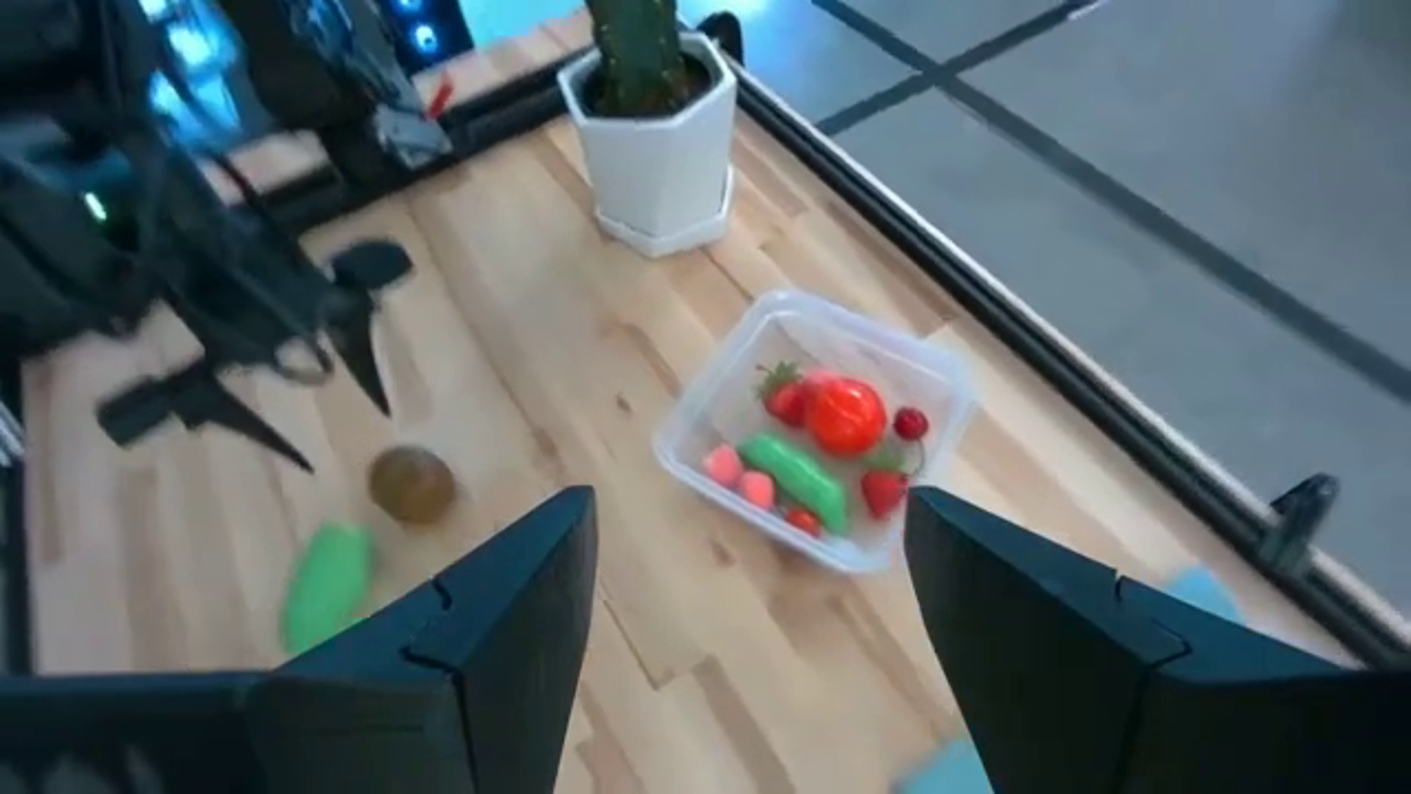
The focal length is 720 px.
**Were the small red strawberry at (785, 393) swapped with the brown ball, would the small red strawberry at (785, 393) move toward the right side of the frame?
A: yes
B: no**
B

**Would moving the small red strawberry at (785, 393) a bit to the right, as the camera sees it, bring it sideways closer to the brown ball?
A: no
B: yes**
A

